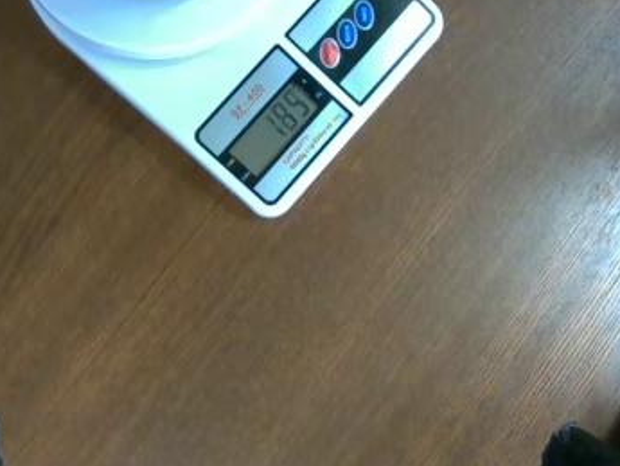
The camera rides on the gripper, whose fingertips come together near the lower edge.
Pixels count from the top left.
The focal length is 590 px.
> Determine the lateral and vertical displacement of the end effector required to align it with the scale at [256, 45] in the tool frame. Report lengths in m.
0.012 left and 0.032 up
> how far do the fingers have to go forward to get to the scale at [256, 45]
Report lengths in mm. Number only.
252
